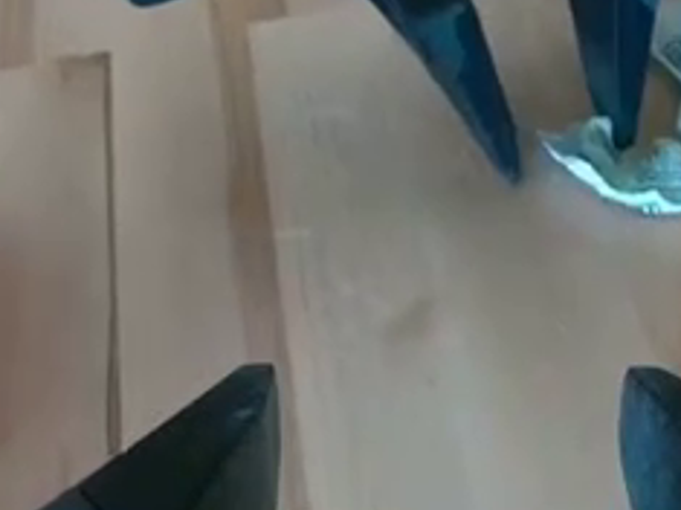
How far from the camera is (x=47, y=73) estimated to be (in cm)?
29.2

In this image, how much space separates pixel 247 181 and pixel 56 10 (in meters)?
0.098

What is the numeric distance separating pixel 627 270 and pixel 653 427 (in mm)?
149

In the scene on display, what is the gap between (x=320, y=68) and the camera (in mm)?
281

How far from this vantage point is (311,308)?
0.792 ft

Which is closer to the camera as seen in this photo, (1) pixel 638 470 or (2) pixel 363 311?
(1) pixel 638 470

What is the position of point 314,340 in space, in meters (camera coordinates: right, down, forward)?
(-0.006, 0.021, 0.237)

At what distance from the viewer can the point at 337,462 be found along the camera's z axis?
0.221 metres

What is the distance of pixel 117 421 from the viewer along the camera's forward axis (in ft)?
0.763

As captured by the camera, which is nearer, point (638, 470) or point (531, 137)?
point (638, 470)

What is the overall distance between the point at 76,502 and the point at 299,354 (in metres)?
0.164

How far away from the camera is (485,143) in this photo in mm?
243

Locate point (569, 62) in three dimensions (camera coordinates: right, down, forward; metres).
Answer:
(0.067, -0.056, 0.272)

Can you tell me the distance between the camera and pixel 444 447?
0.219 m

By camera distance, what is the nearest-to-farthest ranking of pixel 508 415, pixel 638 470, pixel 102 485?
pixel 102 485 → pixel 638 470 → pixel 508 415

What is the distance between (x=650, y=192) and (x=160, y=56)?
15.1 centimetres

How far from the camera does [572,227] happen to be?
9.62 inches

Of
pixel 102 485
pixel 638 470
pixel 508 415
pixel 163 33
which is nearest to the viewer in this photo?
pixel 102 485

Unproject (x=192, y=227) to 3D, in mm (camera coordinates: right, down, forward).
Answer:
(-40, -8, 258)

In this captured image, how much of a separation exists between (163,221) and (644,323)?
0.130 meters

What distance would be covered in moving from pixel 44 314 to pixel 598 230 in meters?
0.147

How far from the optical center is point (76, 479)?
22.7 cm

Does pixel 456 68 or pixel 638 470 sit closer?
pixel 638 470
